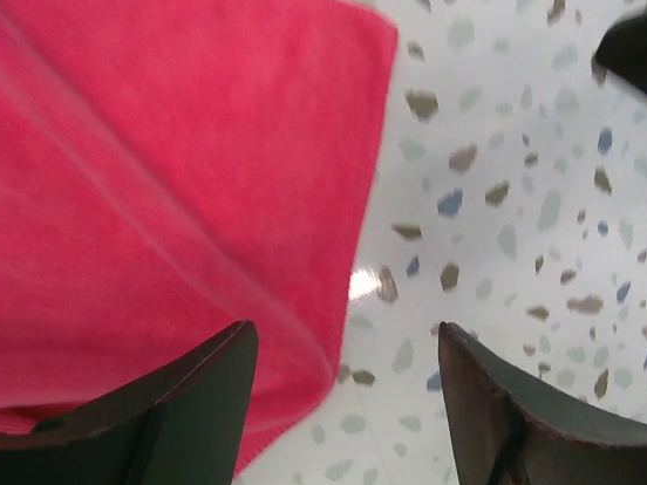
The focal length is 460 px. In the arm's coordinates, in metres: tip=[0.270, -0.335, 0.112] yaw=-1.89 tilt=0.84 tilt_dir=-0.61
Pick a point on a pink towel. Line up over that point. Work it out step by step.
Pink towel: at (184, 118)
Going straight down, the gripper lands at: (298, 297)
Error right in the image ≈ -0.052 m
Error up in the image ≈ 0.084 m
Image right, in the arm's axes = (cos(yaw), sin(yaw)) = (cos(-1.89), sin(-1.89)) = (-0.314, -0.949)
Image up, in the arm's axes = (-sin(yaw), cos(yaw)) = (0.949, -0.314)
Move = error right * image right + error up * image up = -0.052 * (-0.314, -0.949) + 0.084 * (0.949, -0.314) = (0.096, 0.023) m
New position = tip + move = (0.270, -0.335) + (0.096, 0.023) = (0.366, -0.312) m
Distance to move = sqrt(0.096^2 + 0.023^2) = 0.099 m
Lined up before moving (within 0.02 m)? 0.099 >= 0.02, so no
